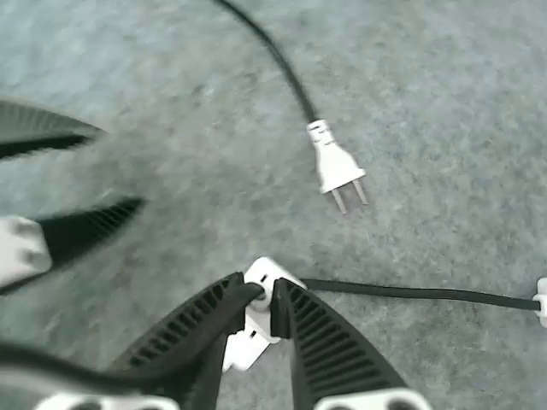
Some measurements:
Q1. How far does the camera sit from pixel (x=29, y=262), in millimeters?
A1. ~128 millimeters

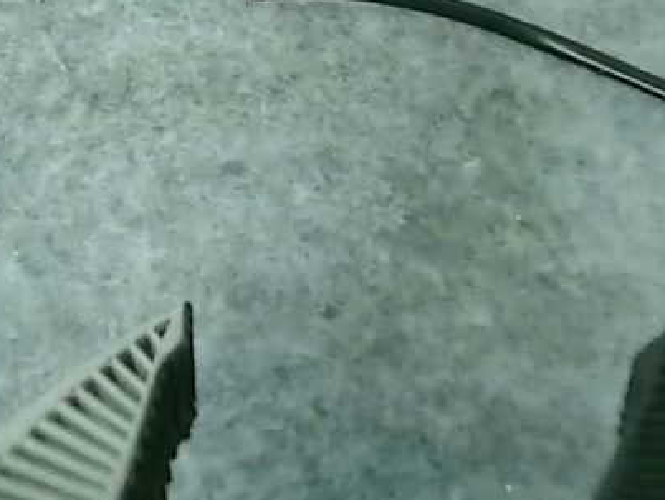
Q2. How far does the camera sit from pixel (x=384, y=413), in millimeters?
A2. ~167 millimeters

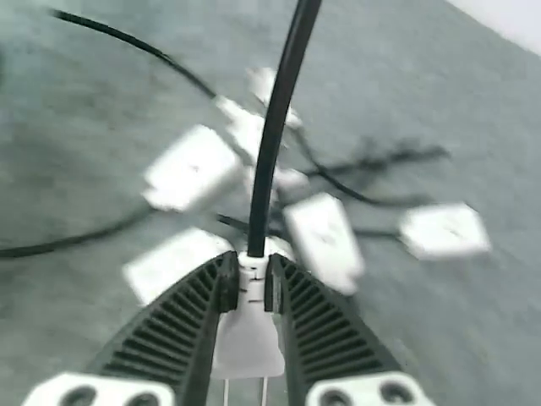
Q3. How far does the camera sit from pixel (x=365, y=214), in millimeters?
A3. ~272 millimeters

